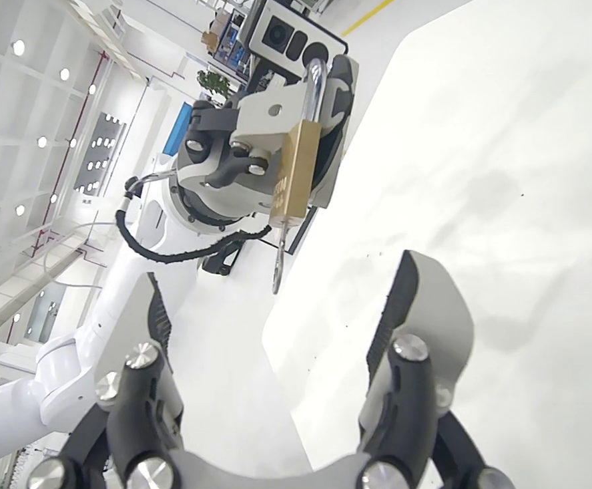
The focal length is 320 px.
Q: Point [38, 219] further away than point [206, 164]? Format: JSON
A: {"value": true}
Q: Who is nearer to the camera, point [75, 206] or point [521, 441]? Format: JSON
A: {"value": "point [521, 441]"}
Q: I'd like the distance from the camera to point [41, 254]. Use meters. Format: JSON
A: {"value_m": 5.17}
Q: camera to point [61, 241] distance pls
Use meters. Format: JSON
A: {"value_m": 5.22}
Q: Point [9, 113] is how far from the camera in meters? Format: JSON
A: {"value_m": 3.81}
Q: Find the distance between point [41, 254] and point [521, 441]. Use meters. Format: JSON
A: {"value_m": 6.85}
